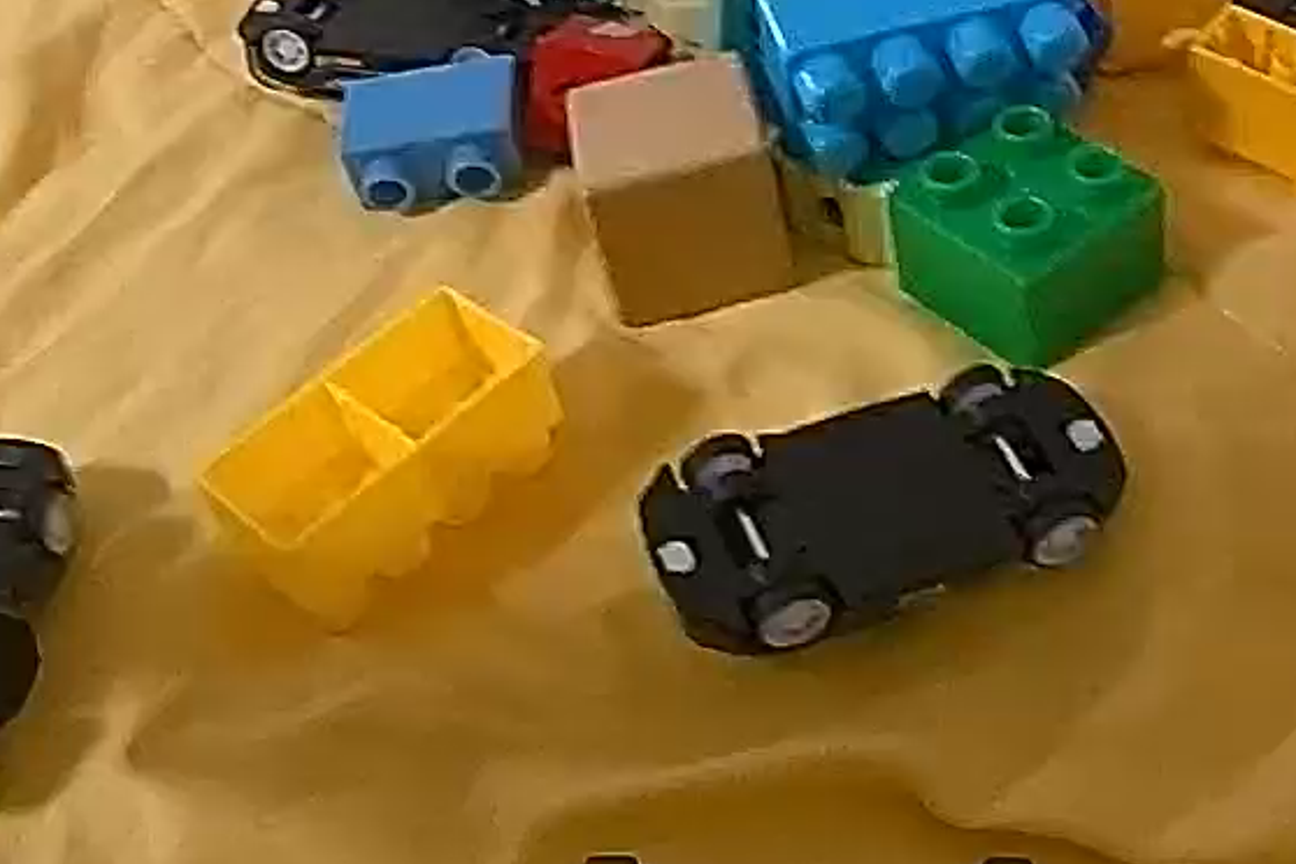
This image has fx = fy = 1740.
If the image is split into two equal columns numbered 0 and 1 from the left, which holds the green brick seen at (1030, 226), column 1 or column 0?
Column 1

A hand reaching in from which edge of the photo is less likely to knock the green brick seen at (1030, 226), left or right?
Left

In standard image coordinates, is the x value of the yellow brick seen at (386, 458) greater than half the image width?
No

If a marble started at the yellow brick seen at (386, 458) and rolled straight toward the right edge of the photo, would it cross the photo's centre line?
Yes

